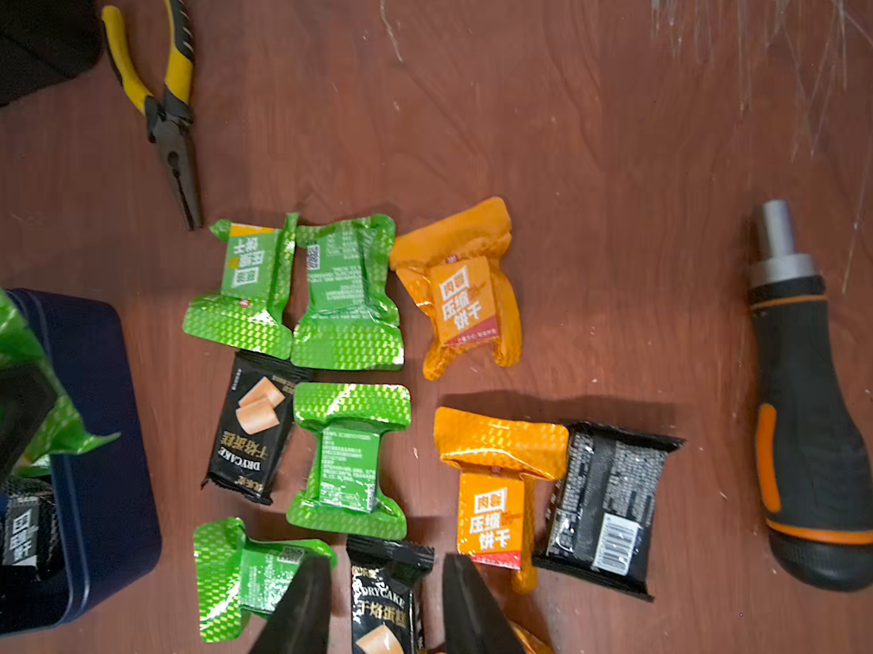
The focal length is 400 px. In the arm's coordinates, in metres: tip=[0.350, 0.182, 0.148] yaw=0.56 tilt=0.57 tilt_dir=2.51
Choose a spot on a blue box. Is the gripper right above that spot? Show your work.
Blue box: at (116, 503)
Spot straight below the gripper: (451, 467)
Offset right in the picture ≈ -0.203 m
Offset up in the picture ≈ -0.027 m
Picture right, in the arm's axes = (cos(yaw), sin(yaw)) = (cos(0.56), sin(0.56)) = (0.847, 0.531)
Picture up, in the arm's axes = (-sin(yaw), cos(yaw)) = (-0.531, 0.847)
Move = offset right × picture right + offset up × picture up = -0.203 × (0.847, 0.531) + (-0.027) × (-0.531, 0.847) = (-0.158, -0.131) m
Target = tip + move = (0.350, 0.182) + (-0.158, -0.131) = (0.192, 0.051) m
Distance to move = √((-0.158)² + (-0.131)²) = 0.205 m
Lined up (within 0.02 m)? 0.205 ≥ 0.02, so no
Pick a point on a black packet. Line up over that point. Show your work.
Black packet: at (385, 626)
Spot straight below the gripper: (451, 467)
Offset right in the picture ≈ -0.034 m
Offset up in the picture ≈ -0.078 m
Picture right, in the arm's axes = (cos(yaw), sin(yaw)) = (cos(0.56), sin(0.56)) = (0.847, 0.531)
Picture up, in the arm's axes = (-sin(yaw), cos(yaw)) = (-0.531, 0.847)
Move = offset right × picture right + offset up × picture up = -0.034 × (0.847, 0.531) + (-0.078) × (-0.531, 0.847) = (0.013, -0.084) m
Target = tip + move = (0.350, 0.182) + (0.013, -0.084) = (0.363, 0.098) m
Distance to move = √(0.013² + (-0.084)²) = 0.085 m
Lined up before the move (within 0.02 m)? 0.085 ≥ 0.02, so no
